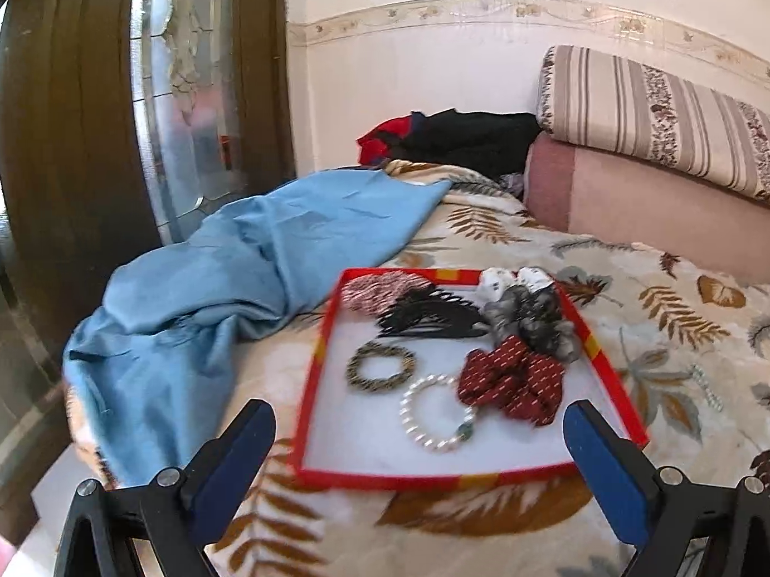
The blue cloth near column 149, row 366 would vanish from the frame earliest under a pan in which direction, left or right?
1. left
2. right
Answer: 2. right
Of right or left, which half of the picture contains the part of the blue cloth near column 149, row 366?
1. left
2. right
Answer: 1. left
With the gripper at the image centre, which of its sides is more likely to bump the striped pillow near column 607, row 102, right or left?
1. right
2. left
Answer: 1. right
